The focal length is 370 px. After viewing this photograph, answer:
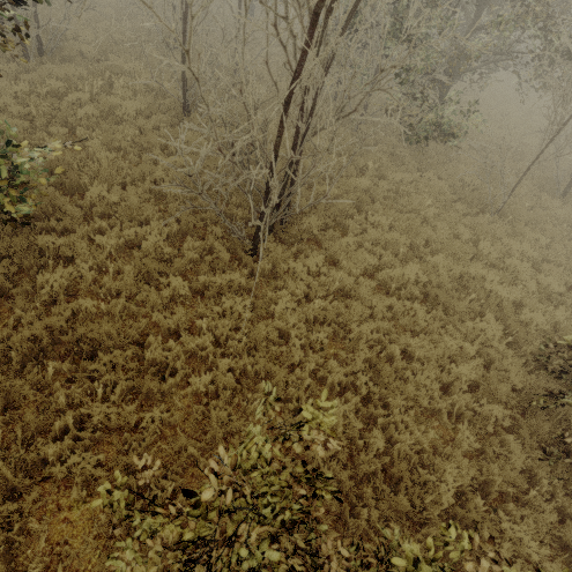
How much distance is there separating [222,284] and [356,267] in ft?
9.79

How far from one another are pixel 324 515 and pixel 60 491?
3.16m

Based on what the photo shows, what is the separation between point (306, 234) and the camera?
8.49m

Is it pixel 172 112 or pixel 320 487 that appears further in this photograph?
pixel 172 112

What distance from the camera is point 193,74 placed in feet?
14.2

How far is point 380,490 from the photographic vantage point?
16.3ft

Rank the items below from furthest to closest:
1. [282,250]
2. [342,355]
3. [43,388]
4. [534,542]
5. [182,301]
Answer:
[282,250] → [182,301] → [342,355] → [43,388] → [534,542]

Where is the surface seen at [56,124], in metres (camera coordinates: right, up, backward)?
(-5.89, 4.17, -9.22)

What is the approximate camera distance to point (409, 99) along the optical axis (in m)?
11.0

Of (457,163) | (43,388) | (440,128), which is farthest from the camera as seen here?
(457,163)

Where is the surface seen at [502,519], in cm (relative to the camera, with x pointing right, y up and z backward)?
(278, -296, -500)

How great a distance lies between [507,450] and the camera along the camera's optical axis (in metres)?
5.87

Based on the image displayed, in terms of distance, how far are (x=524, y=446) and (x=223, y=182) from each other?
624 cm

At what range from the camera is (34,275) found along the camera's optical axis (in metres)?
6.23

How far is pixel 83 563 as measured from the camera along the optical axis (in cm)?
420

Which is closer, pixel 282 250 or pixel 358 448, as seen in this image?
pixel 358 448

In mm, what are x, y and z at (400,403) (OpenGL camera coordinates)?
(1749, -1767, -5805)

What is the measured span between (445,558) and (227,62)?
8070mm

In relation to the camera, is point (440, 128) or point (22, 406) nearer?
point (22, 406)

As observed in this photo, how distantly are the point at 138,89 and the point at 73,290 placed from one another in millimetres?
7681

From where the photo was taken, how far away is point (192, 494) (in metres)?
1.47

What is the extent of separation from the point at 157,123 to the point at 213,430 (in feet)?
28.6

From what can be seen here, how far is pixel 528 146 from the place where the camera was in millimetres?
14937
